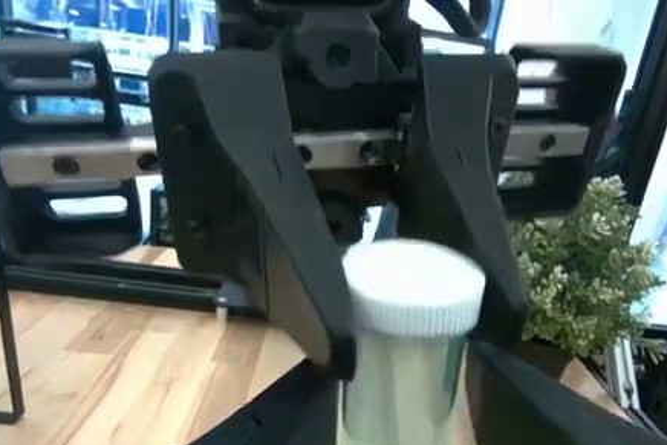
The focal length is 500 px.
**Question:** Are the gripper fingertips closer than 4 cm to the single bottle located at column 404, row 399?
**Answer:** Yes.

